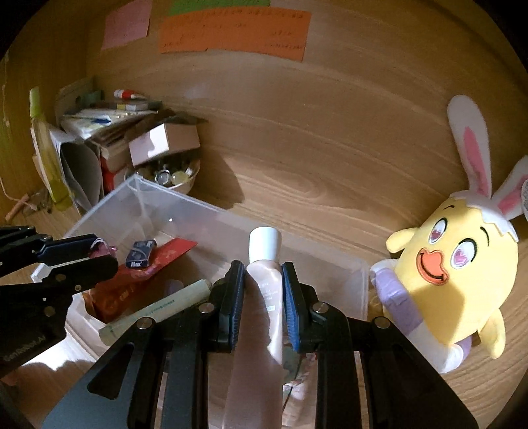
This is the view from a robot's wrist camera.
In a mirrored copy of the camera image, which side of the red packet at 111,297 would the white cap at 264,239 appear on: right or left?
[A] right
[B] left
[B]
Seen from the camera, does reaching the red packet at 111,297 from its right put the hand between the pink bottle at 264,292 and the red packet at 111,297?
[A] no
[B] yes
[B]
